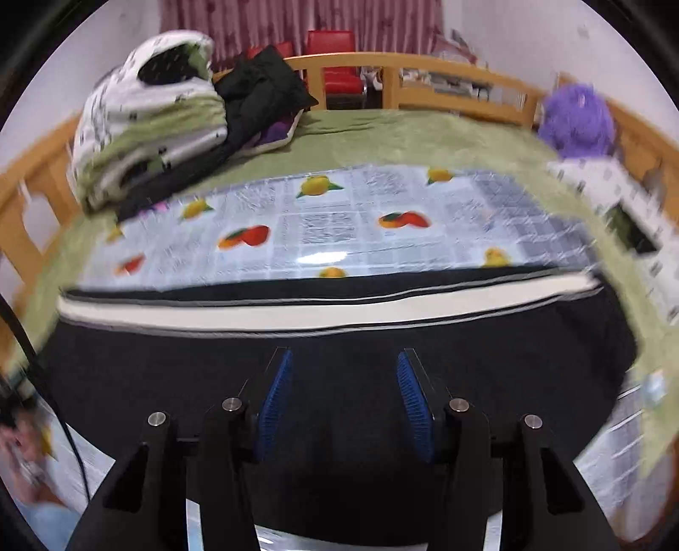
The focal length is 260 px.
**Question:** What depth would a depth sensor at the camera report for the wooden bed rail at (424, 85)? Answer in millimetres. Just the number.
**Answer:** 1192

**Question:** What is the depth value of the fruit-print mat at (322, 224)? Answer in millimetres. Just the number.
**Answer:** 385

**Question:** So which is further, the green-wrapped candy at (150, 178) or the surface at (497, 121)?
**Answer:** can't see any green-wrapped candy

